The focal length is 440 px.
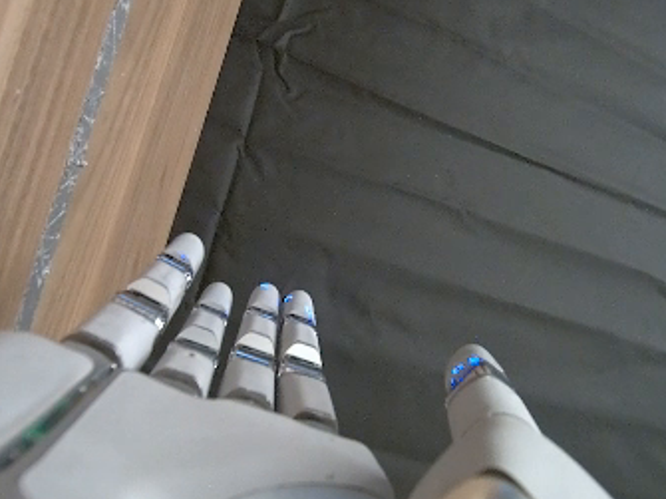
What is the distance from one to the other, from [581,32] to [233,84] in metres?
0.46

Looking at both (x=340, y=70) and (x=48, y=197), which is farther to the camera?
(x=340, y=70)

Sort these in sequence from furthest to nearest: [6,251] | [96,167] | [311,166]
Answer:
[311,166] → [96,167] → [6,251]

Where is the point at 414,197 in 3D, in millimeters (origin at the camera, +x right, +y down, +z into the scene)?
(100, -57, 563)

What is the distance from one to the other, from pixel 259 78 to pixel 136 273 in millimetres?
264

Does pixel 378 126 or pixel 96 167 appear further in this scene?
pixel 378 126

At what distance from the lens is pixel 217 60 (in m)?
0.52

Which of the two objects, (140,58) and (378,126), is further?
(378,126)

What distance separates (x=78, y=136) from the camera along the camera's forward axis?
257mm

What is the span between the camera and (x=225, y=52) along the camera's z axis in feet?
1.80

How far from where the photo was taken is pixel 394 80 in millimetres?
576

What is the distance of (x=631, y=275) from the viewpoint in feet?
1.96

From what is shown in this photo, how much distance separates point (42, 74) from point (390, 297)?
41.3cm

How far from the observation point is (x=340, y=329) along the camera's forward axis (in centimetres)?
53.1

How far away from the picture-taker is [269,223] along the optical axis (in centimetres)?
53.3

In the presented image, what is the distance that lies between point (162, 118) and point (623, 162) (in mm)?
573

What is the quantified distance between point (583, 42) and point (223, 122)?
47.7 cm

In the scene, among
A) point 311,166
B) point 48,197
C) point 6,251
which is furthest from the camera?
point 311,166

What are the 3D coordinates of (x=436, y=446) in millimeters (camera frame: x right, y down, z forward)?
(126, 224, 532)

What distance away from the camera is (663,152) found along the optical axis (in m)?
0.62

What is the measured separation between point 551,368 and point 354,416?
25.9cm

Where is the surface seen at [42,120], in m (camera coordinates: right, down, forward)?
(-0.143, -0.058, 0.220)

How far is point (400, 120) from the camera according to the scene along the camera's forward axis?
22.50 inches
